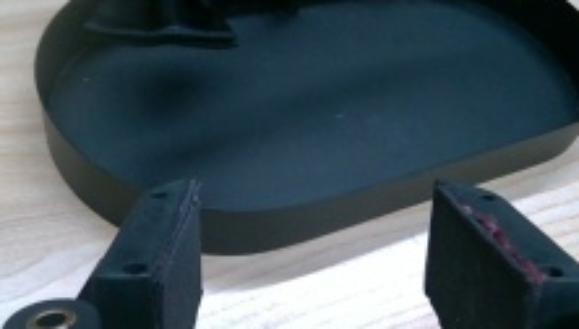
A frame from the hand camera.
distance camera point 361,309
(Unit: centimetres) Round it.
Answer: 21
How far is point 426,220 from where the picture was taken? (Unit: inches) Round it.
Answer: 10
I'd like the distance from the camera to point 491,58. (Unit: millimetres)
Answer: 342
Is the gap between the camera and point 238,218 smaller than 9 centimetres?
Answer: no
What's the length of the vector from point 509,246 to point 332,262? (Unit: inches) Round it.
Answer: 6
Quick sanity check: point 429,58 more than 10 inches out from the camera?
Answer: yes
